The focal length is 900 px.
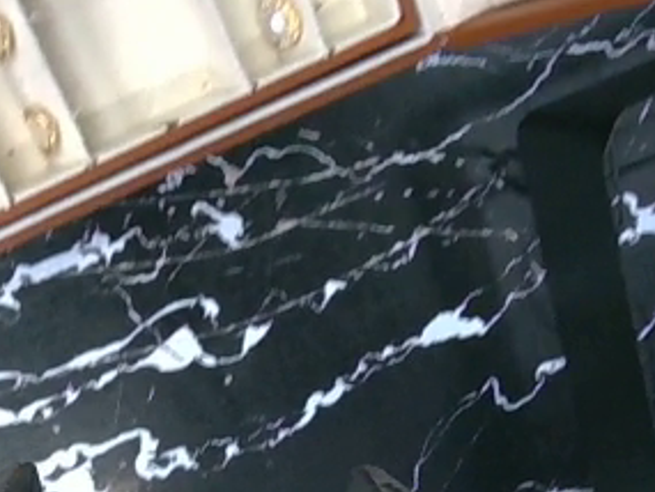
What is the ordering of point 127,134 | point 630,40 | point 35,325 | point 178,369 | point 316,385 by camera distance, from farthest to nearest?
point 630,40, point 316,385, point 178,369, point 35,325, point 127,134

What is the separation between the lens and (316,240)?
0.338 m

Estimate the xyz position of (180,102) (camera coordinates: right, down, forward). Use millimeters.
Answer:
(-43, -41, 263)

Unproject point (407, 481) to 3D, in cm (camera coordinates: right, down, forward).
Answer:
(3.3, 9.6, 36.7)

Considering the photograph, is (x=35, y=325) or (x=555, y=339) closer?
(x=35, y=325)

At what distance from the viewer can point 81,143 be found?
0.247 metres

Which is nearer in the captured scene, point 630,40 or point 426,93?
point 426,93

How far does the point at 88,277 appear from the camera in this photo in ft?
1.012

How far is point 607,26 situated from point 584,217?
0.305ft

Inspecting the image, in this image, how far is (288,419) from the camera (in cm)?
34.4

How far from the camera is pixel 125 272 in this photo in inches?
12.34

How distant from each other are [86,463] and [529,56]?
0.223 m

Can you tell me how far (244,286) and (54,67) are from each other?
0.113m

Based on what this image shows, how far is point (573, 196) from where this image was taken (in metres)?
0.316

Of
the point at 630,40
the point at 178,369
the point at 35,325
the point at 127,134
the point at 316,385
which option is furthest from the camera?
the point at 630,40

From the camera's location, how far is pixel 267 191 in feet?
1.078

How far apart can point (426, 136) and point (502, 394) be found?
0.111 meters

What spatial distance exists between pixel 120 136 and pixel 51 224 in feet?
0.106

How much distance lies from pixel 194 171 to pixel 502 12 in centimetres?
11.2

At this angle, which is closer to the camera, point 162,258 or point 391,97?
point 162,258

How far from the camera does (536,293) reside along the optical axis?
376 mm

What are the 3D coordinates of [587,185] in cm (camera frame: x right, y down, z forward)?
(8.2, -1.8, 30.6)

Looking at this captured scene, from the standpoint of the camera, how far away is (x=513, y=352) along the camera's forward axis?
0.376m
